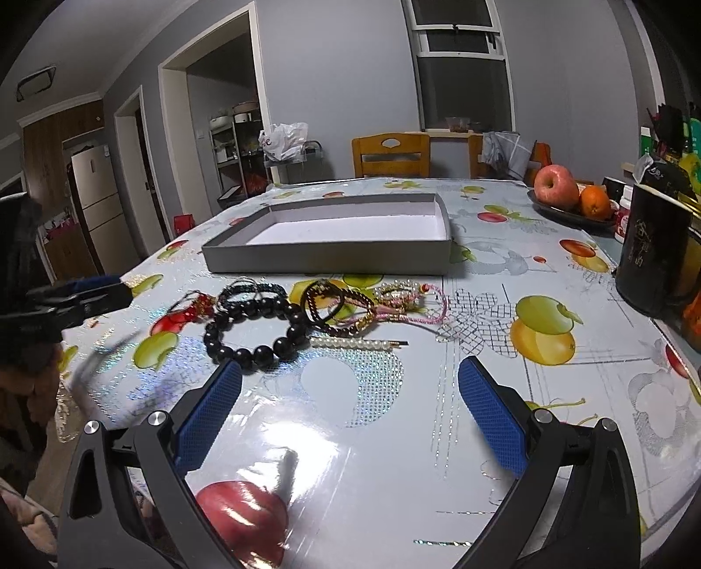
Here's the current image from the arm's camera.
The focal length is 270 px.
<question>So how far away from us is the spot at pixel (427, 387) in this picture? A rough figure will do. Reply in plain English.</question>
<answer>Its depth is about 6 inches.</answer>
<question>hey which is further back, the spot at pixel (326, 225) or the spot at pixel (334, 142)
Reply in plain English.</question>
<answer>The spot at pixel (334, 142) is further.</answer>
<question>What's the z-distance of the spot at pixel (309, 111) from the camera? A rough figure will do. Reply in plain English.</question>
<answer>The depth is 53 inches.</answer>
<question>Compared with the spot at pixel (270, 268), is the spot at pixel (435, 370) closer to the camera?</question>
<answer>yep</answer>
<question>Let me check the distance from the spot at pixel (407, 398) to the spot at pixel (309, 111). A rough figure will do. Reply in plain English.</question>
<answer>65 inches or so.</answer>
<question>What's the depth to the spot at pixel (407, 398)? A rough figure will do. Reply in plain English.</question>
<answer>About 6 inches from the camera.</answer>
